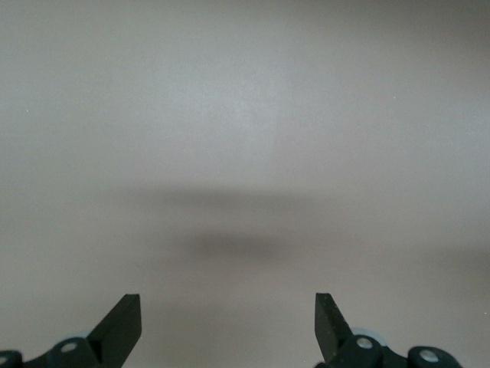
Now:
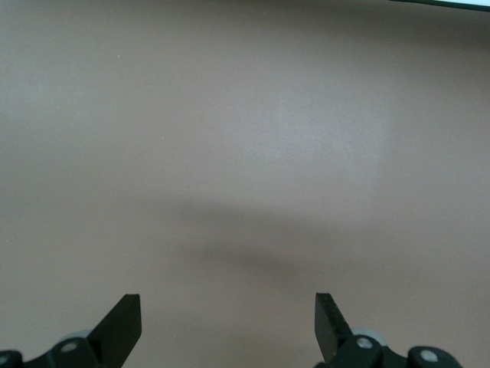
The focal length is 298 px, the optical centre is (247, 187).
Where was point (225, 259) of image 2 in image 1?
[123, 243]
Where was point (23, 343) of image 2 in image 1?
out of view
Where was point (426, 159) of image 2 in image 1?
[322, 111]
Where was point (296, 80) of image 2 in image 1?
[174, 31]
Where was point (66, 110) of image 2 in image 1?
out of view
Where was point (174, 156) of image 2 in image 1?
[44, 132]
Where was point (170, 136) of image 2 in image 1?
[34, 110]
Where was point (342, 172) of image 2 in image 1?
[238, 132]
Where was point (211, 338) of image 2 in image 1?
hidden
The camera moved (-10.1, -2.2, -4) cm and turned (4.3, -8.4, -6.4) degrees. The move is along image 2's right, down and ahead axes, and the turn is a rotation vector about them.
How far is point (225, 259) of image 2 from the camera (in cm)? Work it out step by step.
Match in image 1: (123, 243)
Lens distortion: small
With the camera's turn undone = (123, 243) rotated by (-4.3, 8.4, 6.4) degrees = (164, 252)
Parallax in x = 164 - 225 = -61 px
Pixels from centre = 164 - 247 = -83 px
Depth = (focal length · move right - pixels from centre · move ahead) / parallax = (298 · (-10.1) - (-83) · (-4)) / (-61) = (-3009.8 - 332) / (-61) = -3341.8 / (-61) = 54.8 cm
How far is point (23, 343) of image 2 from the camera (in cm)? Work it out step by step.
Match in image 1: out of view, so can't triangulate
Estimated depth ≈ 59.2 cm
